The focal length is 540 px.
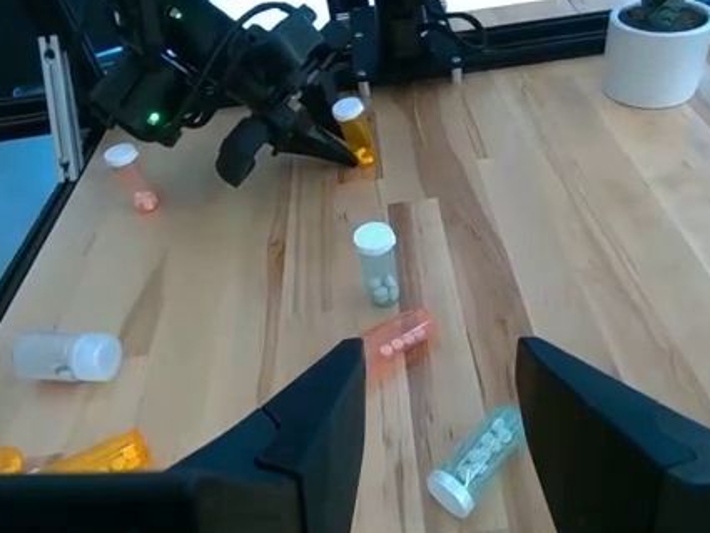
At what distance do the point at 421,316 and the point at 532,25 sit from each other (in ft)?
1.504

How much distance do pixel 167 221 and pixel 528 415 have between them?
466 millimetres

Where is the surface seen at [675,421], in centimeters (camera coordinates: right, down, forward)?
(4.1, 2.0, 6.6)

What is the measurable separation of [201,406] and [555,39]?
55.7 centimetres

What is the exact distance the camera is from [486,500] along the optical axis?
28.3 cm

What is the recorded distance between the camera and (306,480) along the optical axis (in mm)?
61

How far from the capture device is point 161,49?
423mm

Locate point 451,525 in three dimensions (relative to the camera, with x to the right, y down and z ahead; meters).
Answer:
(0.051, 0.136, 0.278)

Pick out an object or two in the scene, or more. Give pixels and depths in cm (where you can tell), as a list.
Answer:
- pale green bottle (471, 456): 28.5 cm
- clear bottle (376, 261)
- pink bottle (396, 338): 36.2 cm

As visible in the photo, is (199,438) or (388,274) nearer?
(199,438)

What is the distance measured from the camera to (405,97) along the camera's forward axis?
1.981ft

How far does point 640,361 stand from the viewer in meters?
0.325

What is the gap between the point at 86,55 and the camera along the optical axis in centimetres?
60.7

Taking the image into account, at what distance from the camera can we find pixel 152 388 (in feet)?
1.233

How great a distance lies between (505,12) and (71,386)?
2.163ft

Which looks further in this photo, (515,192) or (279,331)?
(515,192)

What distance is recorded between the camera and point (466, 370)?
0.344m

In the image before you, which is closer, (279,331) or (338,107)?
(279,331)
